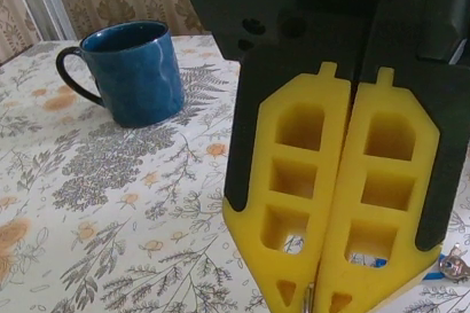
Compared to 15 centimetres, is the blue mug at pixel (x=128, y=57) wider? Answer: no
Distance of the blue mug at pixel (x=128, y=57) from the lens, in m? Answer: 0.418 metres
